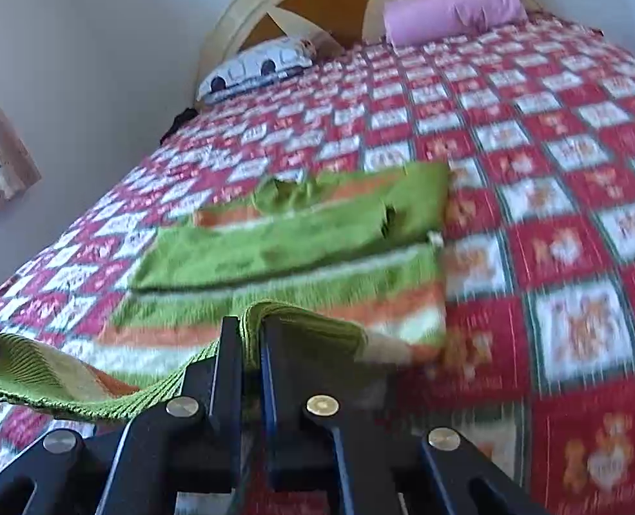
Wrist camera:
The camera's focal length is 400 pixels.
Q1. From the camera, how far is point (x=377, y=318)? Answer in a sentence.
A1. The depth at point (x=377, y=318) is 0.322 meters.

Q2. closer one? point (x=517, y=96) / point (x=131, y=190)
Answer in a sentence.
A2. Comparing how far point (x=517, y=96) and point (x=131, y=190) are from the camera, the nearer is point (x=517, y=96).

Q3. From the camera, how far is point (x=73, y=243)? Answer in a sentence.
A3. In camera coordinates, point (x=73, y=243) has a depth of 0.830 meters.

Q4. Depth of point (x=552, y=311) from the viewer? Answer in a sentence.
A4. Point (x=552, y=311) has a depth from the camera of 0.267 meters.

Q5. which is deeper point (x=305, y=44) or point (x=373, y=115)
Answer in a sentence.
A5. Of the pair point (x=305, y=44) and point (x=373, y=115), the one farther out is point (x=305, y=44).

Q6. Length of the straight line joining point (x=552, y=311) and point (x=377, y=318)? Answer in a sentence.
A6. From point (x=552, y=311) to point (x=377, y=318) it is 0.145 meters.

